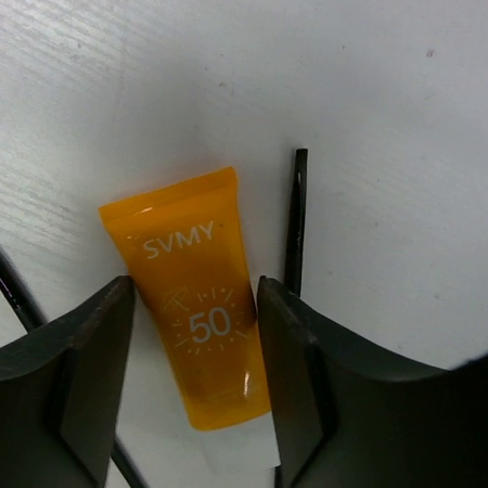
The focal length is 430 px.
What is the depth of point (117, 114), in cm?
13.3
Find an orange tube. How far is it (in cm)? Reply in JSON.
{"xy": [177, 233], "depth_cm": 13.0}
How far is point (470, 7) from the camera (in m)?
0.135
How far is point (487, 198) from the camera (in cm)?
15.7
